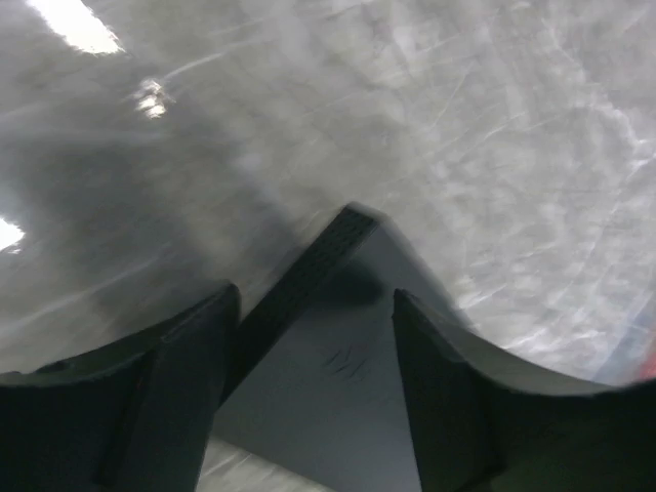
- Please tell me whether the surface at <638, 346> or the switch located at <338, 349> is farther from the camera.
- the surface at <638, 346>
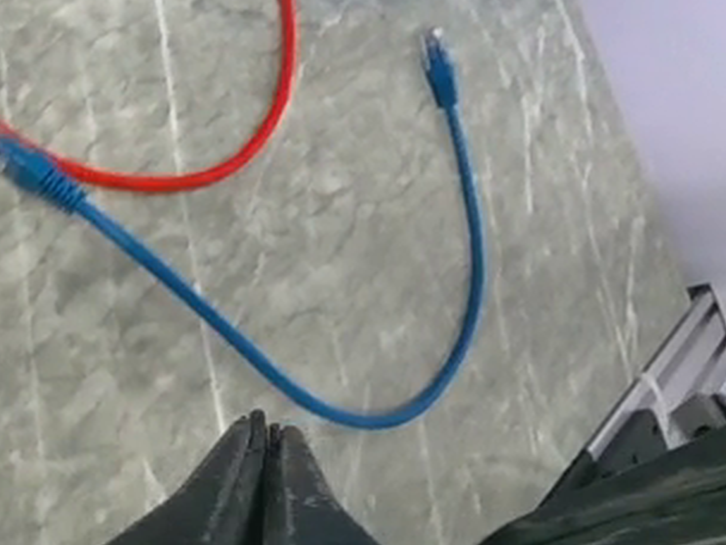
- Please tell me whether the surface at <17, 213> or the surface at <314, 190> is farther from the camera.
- the surface at <314, 190>
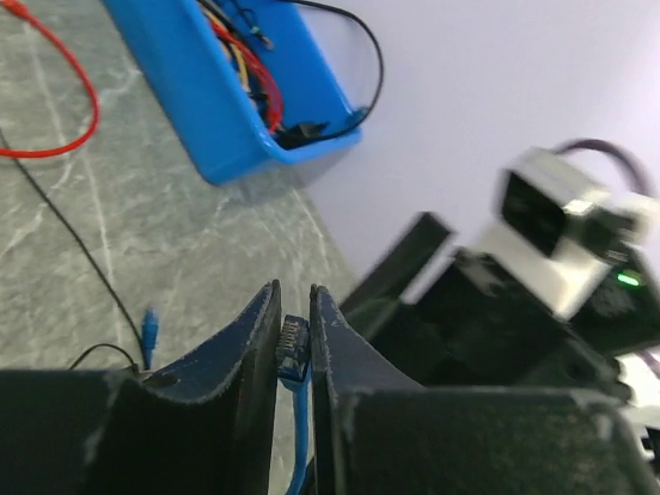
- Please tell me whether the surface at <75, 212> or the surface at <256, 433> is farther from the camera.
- the surface at <75, 212>
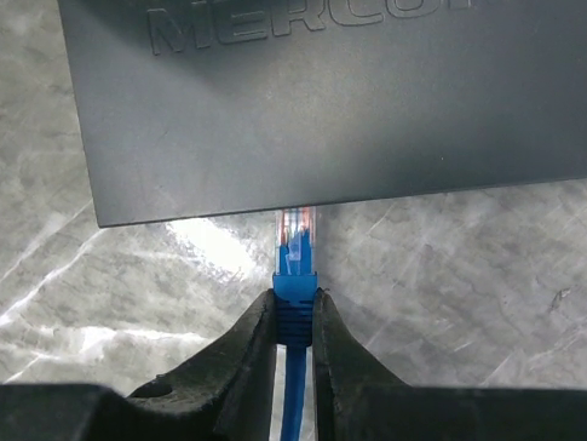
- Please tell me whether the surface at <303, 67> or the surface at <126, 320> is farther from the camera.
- the surface at <126, 320>
